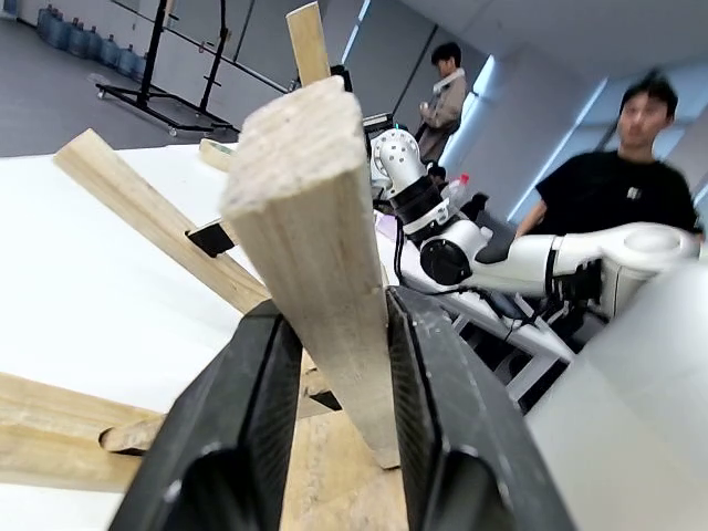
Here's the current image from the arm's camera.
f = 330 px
the outer leg at 311,199 distance from viewpoint ... 61mm.
sensor-to-surface at 193,156 distance ... 854mm.
the surface at 333,258 depth estimate ... 69mm.
